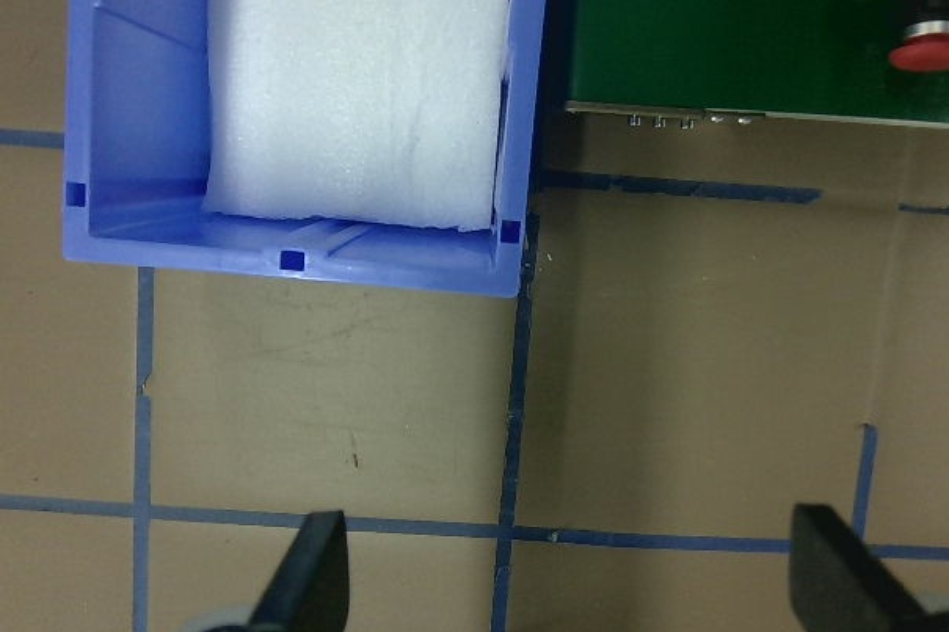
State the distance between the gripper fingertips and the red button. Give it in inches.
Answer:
The distance from the fingertips to the red button is 13.2 inches.
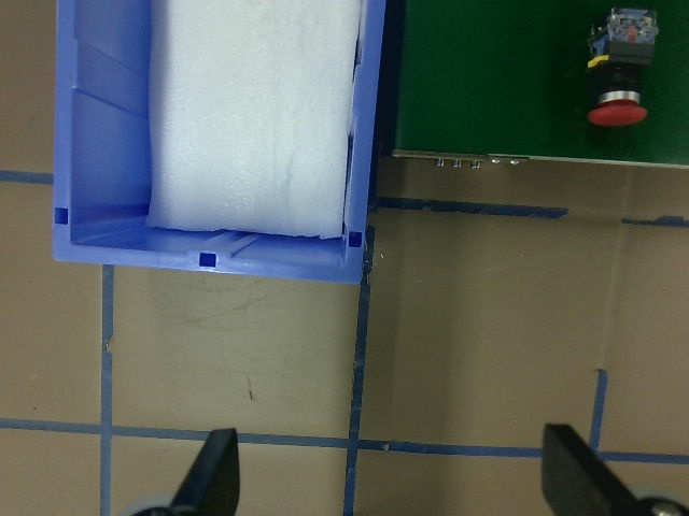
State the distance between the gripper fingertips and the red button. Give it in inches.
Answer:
The distance from the fingertips to the red button is 12.7 inches.
